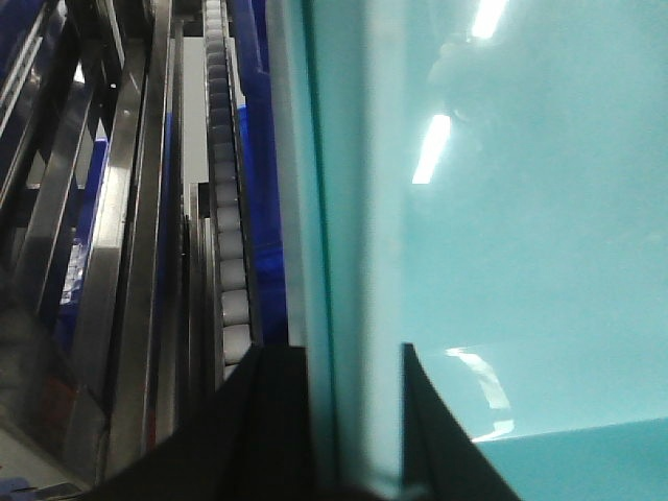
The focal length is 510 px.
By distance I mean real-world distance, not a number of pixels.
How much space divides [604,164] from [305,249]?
0.157 metres

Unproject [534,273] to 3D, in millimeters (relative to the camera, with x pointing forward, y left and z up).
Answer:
(205, -84, -18)

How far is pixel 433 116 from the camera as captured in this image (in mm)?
185

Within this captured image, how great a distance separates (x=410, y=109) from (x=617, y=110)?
3.16 inches

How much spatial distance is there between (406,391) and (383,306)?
0.083 ft

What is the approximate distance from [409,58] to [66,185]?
40.1 centimetres

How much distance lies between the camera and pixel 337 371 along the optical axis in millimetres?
80

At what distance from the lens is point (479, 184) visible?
0.194 meters

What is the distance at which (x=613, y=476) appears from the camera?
8.22 inches

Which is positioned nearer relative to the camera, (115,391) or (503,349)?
(503,349)

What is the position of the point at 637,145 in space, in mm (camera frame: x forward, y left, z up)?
(198, -119, 31)

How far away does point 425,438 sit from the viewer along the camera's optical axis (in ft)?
0.250

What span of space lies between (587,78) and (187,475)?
0.624 ft

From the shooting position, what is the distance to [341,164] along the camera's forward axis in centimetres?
8.2

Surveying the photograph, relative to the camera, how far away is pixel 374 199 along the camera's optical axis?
6.8cm

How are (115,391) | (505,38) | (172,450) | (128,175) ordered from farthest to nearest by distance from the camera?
(128,175) → (115,391) → (505,38) → (172,450)

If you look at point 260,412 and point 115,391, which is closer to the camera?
point 260,412

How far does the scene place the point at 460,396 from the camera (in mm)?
222

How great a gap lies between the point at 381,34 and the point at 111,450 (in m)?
0.346

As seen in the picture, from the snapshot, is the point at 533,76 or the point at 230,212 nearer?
the point at 533,76

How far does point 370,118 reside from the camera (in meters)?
0.067

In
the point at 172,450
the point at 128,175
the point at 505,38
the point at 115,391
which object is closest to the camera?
the point at 172,450

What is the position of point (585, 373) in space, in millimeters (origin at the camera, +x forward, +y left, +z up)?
(219, -110, -61)
